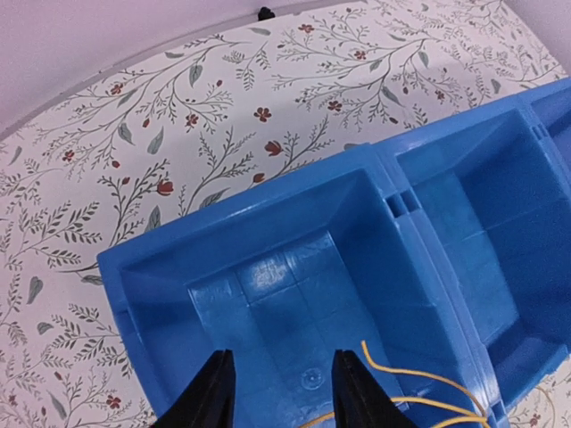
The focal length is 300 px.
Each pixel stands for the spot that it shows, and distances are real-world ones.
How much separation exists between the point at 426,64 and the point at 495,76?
12.7 centimetres

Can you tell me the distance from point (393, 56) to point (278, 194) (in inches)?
11.56

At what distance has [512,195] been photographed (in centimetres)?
21.3

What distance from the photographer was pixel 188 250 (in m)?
0.152

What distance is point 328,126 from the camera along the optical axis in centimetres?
28.9

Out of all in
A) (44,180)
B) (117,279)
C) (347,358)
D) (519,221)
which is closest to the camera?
(347,358)

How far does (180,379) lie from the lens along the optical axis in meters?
0.138

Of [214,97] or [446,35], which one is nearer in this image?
[214,97]

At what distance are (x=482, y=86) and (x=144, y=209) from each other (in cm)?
43.3

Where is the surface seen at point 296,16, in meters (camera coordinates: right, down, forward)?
(0.018, -0.250, 0.338)

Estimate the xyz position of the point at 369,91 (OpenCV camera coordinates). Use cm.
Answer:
(9.4, -12.9, 30.5)

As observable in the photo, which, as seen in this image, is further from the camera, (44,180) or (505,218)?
(44,180)

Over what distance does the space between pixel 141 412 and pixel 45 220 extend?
0.678 feet

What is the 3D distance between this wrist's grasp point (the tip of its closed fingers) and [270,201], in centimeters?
7.4

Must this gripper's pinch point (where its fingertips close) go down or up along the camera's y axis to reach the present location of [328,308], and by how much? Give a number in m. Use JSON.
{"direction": "down", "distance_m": 0.027}

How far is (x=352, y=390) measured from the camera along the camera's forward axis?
6.9 cm

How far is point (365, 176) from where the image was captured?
0.492 ft

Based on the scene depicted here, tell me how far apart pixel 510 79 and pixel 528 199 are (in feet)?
0.889

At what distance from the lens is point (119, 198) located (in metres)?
0.256

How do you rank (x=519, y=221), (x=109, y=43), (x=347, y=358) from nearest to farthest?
(x=347, y=358)
(x=519, y=221)
(x=109, y=43)

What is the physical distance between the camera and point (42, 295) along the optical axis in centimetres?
22.4

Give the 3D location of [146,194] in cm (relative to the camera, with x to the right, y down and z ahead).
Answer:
(-12.4, -1.4, 25.9)

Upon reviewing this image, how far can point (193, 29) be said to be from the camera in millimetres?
332

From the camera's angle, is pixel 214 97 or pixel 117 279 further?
pixel 214 97

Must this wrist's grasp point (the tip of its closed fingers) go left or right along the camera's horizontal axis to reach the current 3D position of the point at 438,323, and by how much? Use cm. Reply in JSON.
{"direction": "right", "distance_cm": 7.7}

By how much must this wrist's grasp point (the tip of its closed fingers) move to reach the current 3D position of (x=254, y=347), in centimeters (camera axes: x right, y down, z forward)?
(-2.2, 5.5, 12.7)

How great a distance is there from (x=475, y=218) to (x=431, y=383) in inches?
7.05
